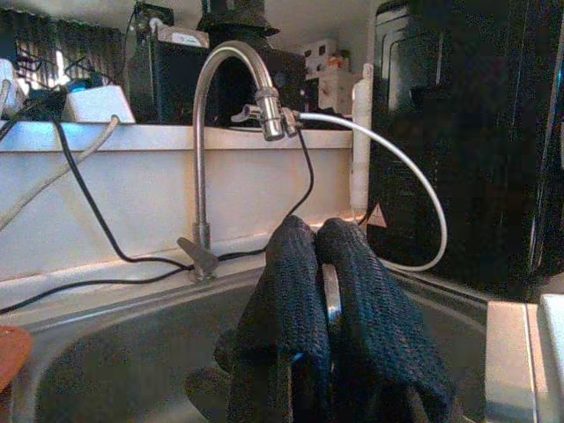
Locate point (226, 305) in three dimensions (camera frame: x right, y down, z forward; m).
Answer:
(-0.089, 0.141, 0.536)

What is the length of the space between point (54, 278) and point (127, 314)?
117 mm

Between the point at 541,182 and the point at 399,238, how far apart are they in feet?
0.76

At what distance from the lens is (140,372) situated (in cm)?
46.1

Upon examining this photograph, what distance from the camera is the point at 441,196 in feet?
1.77

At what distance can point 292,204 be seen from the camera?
725 millimetres

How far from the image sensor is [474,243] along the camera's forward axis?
1.679 feet

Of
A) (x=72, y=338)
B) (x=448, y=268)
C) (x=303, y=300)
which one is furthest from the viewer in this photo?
(x=448, y=268)

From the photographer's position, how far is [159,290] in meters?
0.52

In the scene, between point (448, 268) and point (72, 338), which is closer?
point (72, 338)

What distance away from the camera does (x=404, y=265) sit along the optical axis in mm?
617

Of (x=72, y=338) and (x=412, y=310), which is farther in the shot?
(x=72, y=338)

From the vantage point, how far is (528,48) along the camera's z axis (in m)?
0.42

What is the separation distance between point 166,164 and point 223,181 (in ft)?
0.34

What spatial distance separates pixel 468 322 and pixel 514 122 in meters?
0.26

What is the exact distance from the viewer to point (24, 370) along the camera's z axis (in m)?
0.34

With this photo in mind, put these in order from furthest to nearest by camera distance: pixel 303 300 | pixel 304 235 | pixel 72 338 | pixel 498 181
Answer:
pixel 498 181 > pixel 72 338 > pixel 304 235 > pixel 303 300

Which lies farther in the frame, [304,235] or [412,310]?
[304,235]

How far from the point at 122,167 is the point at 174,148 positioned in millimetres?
79

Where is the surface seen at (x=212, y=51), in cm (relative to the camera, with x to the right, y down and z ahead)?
(-9.1, -20.0, 44.0)

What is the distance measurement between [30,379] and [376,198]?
0.55 m

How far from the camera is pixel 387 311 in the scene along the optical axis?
6.3cm

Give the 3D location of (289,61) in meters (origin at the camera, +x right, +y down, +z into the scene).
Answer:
(0.007, -0.291, 0.682)
